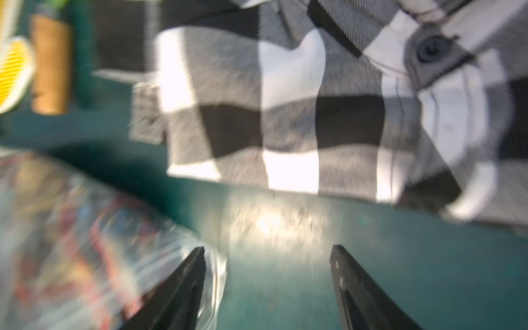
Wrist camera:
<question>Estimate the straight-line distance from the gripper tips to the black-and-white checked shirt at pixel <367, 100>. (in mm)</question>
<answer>roughly 109 millimetres</answer>
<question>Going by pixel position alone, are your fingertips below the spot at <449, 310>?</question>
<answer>no</answer>
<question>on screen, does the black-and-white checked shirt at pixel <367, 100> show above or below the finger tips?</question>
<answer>above</answer>
